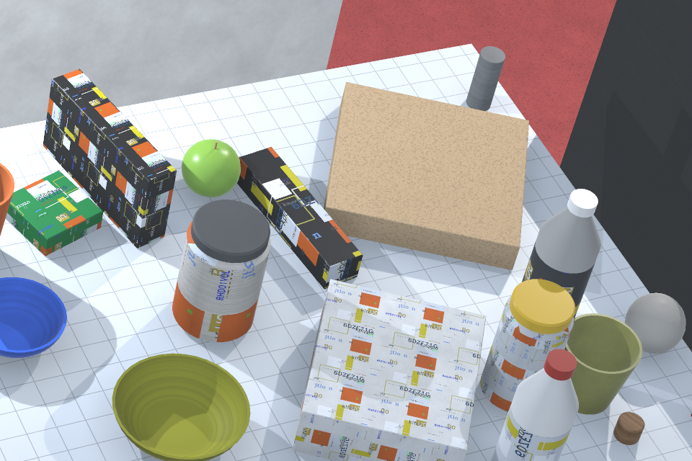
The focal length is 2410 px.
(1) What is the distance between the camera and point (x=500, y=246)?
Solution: Approx. 270cm.
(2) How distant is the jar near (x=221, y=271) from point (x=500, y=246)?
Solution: Approx. 37cm.
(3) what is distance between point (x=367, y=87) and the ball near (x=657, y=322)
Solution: Approx. 47cm.
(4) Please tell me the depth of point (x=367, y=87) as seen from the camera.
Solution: Approx. 284cm.
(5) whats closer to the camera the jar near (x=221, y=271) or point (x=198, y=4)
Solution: The jar near (x=221, y=271).
